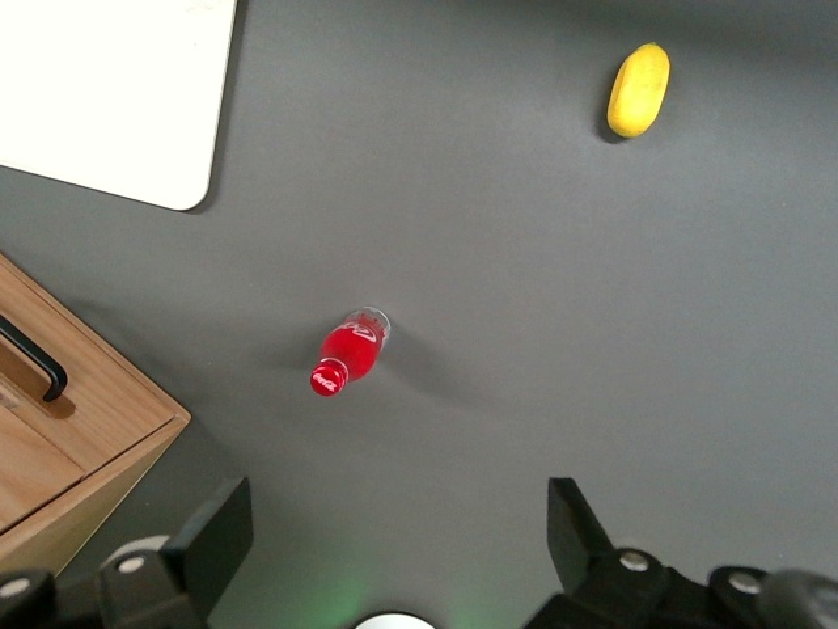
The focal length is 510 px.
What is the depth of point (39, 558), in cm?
48.5
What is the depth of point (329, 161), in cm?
56.2
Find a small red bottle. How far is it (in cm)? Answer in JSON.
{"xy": [350, 347], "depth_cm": 46.3}
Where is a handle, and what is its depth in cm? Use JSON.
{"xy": [24, 343], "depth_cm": 48.5}
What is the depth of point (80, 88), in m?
0.556
